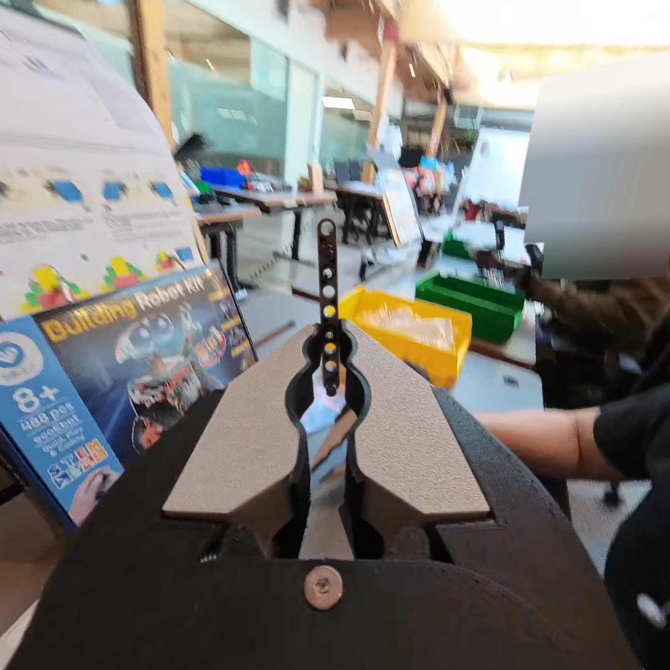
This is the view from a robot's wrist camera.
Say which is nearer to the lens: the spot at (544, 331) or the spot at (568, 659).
the spot at (568, 659)
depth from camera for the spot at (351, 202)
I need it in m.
4.60 m, roughly.
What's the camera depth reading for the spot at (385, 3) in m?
About 5.01 m from the camera.
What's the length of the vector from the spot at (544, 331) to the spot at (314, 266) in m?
They're about 2.81 m apart.
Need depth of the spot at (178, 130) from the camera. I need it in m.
The depth is 4.55 m.
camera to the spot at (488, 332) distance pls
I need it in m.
0.92 m or so.
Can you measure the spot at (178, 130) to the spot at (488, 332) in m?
roughly 5.13 m
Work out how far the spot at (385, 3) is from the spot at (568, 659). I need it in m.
I'd say 6.86 m.
